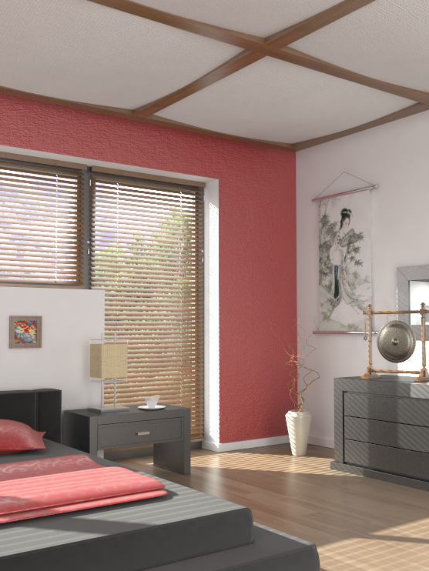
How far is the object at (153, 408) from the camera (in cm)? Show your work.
Edges: (137, 408), (165, 407)
True size ≈ 18.3 cm
Size in pixels = √((165 - 137)² + (408 - 407)²) = 28 px
Focal length ≈ 680 px
Distance = focal length · true size / size in pixels = 680 · 18.3 / 28 = 444.4 cm
